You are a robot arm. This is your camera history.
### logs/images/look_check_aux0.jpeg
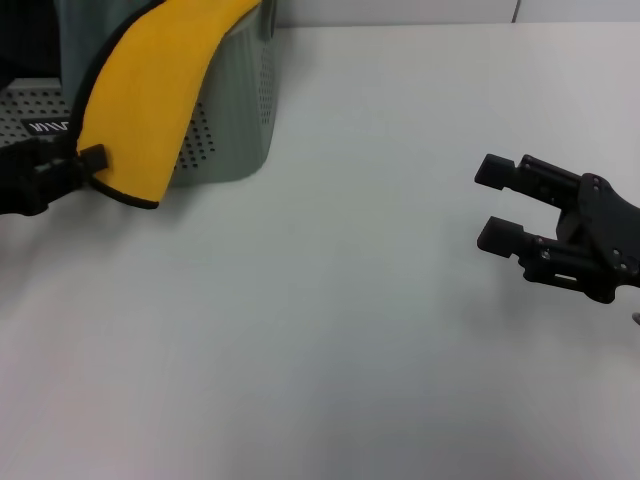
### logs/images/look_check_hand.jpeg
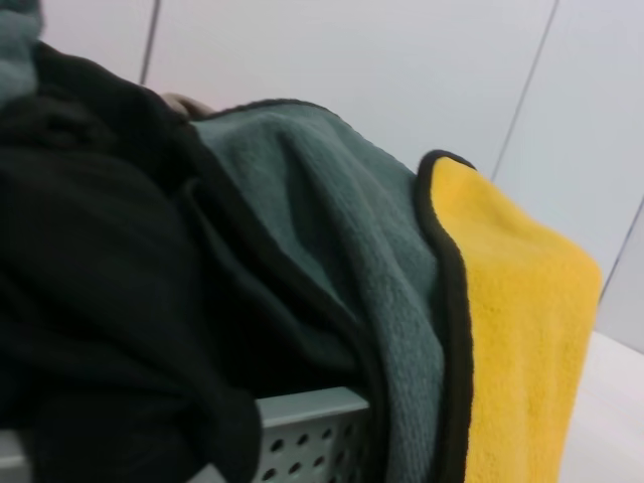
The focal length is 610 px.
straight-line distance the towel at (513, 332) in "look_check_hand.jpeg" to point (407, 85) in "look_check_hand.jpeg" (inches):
13
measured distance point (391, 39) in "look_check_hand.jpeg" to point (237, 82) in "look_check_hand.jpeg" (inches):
5
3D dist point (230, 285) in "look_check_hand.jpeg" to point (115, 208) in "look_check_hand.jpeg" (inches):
2
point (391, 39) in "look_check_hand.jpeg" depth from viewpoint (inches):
18
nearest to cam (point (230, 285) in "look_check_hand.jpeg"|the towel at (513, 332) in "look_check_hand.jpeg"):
point (230, 285) in "look_check_hand.jpeg"
